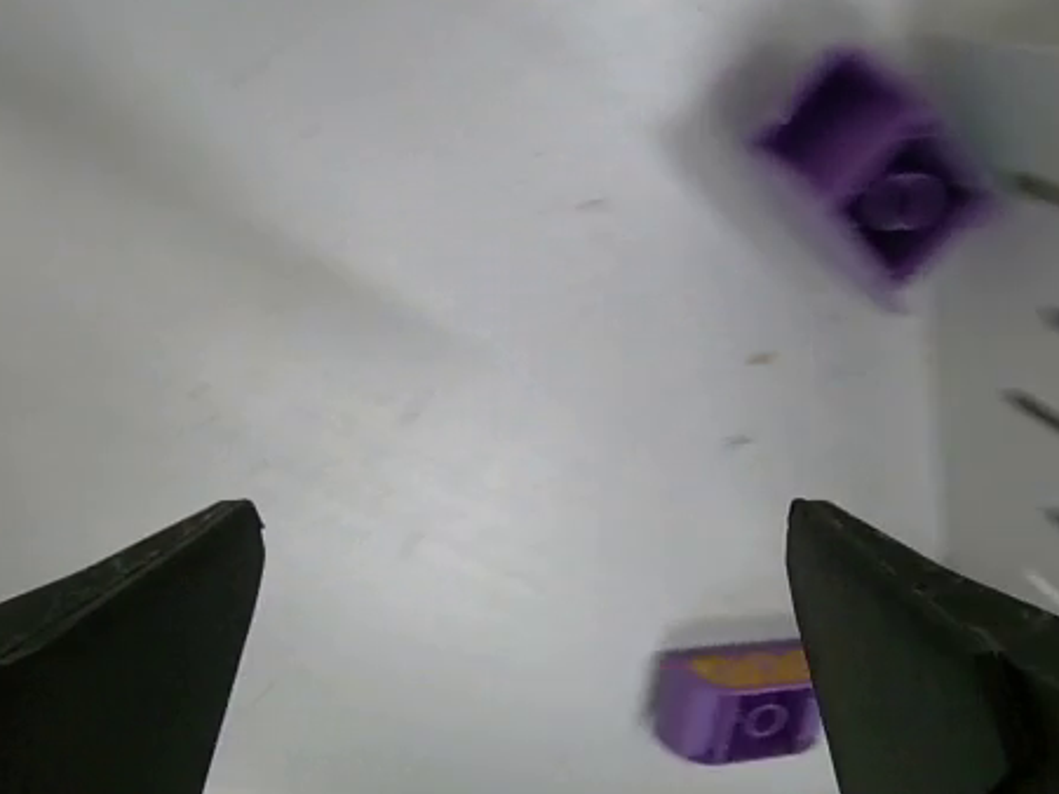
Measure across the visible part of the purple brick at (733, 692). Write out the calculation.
Actual size ≈ 3.8 cm
Opposite edges: (730, 648), (740, 760)
Apparent size = √((740 - 730)² + (760 - 648)²) = 112 px
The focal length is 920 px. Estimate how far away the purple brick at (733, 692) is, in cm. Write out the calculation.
Depth = focal length · actual size / apparent size = 920 · 3.8 / 112 = 31.2 cm
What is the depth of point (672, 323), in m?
0.254
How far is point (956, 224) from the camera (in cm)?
21.6
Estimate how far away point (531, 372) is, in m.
0.248
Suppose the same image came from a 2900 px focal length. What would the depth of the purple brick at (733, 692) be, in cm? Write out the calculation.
Depth = focal length · actual size / apparent size = 2900 · 3.8 / 112 = 98.4 cm
